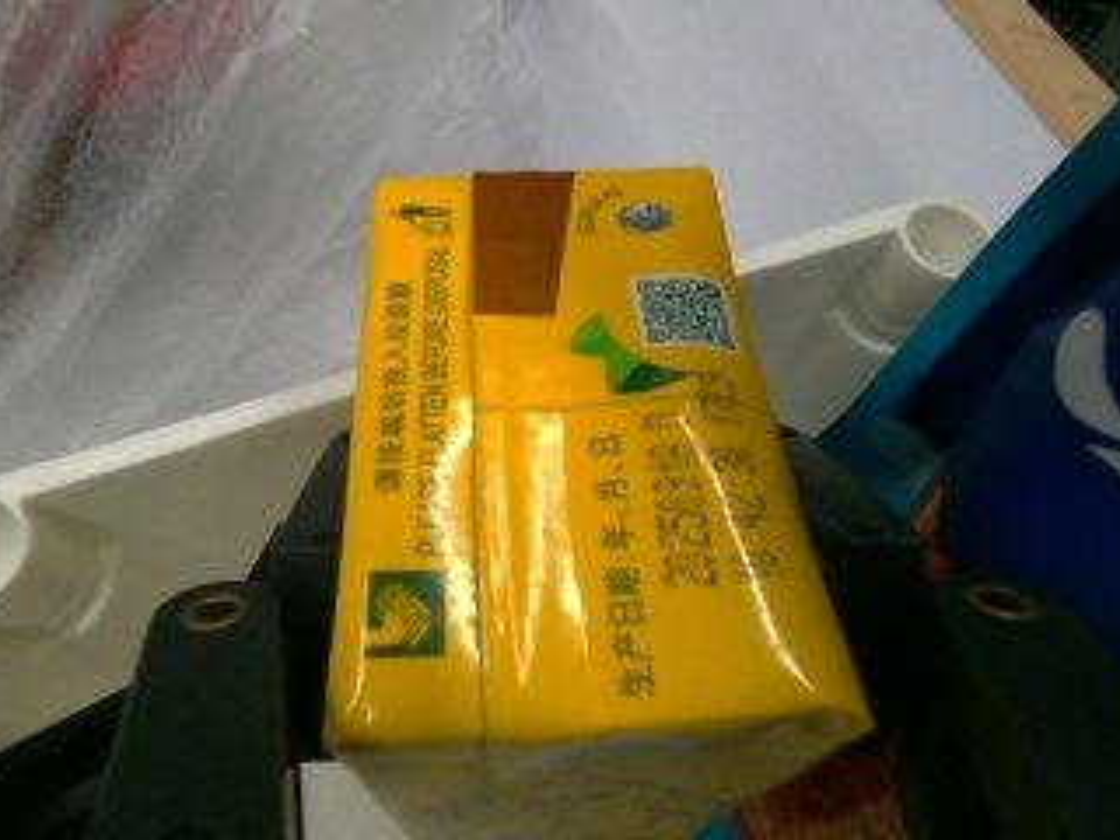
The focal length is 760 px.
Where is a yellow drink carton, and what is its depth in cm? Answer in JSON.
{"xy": [596, 680], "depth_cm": 6.4}
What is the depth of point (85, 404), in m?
0.16
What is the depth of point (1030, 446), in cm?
8.0
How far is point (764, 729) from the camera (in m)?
0.06
